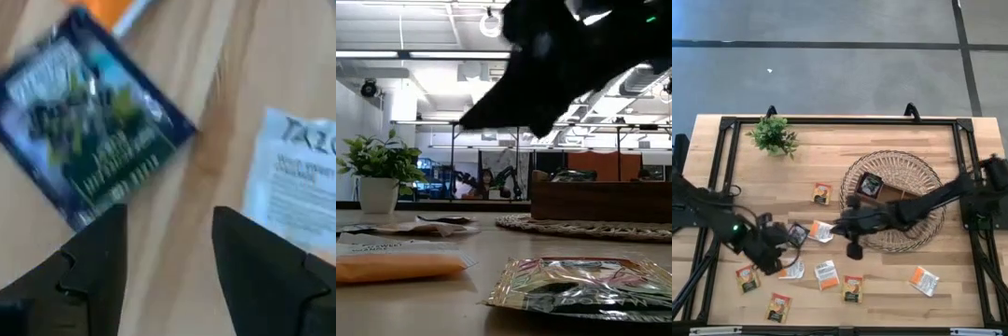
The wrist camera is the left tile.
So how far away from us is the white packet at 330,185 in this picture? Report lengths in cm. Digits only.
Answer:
15.4
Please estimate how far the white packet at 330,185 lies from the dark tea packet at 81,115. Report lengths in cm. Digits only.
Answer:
10.9
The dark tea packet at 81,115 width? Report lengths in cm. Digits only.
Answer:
6.4
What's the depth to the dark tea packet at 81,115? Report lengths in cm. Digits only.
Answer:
15.2
